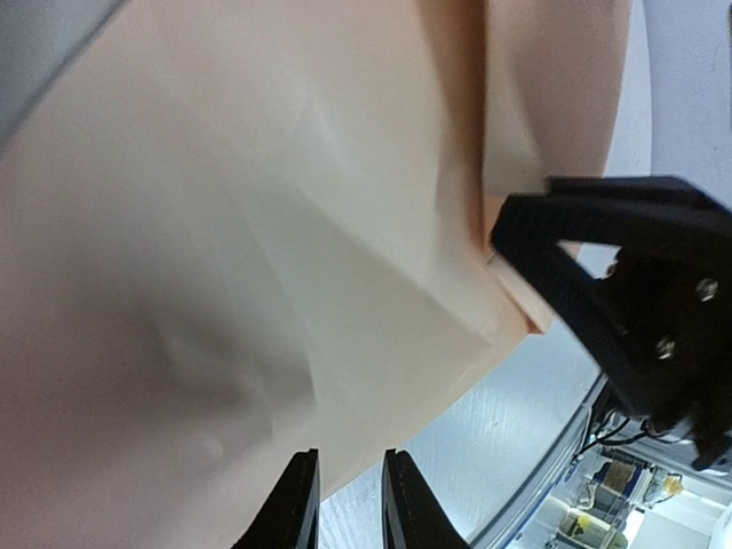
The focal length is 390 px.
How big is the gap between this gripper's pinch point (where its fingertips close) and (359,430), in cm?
4.6

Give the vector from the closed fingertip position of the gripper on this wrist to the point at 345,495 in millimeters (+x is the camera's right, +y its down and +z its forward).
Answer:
(-5, 43, 50)

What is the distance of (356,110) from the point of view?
106 mm

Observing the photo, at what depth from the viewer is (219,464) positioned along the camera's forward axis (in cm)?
10.1

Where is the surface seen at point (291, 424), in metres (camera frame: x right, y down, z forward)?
(-0.021, 0.050, 0.116)

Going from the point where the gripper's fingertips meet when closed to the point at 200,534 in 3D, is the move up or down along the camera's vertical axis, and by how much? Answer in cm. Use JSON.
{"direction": "down", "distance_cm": 3.6}

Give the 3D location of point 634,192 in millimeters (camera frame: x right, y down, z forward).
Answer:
(94, -25, 107)

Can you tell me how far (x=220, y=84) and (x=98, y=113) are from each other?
29 millimetres

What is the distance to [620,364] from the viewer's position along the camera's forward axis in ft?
0.323

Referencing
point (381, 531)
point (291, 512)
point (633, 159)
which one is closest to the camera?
point (291, 512)

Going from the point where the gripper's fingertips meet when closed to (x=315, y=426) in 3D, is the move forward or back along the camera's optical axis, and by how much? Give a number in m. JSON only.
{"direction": "forward", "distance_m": 0.029}

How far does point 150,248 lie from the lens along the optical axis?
7.8 cm

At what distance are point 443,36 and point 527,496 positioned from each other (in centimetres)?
41.3

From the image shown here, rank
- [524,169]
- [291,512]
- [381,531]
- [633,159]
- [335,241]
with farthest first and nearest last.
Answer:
1. [633,159]
2. [381,531]
3. [524,169]
4. [335,241]
5. [291,512]

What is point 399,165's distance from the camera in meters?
0.121

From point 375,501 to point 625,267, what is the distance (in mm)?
145

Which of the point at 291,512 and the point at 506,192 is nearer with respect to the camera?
the point at 291,512

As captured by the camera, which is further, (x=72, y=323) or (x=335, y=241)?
(x=335, y=241)

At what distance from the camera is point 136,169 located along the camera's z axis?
0.237ft

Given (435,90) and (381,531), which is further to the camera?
(381,531)

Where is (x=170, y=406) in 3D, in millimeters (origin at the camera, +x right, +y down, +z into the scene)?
(-48, 36, 88)

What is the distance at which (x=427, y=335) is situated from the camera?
15.1 cm

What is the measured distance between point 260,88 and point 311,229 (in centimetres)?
4.0

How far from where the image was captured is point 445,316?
0.513ft

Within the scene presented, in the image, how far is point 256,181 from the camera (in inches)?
3.61

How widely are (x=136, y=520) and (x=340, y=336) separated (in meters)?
0.087

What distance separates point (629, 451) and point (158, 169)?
95.6 centimetres
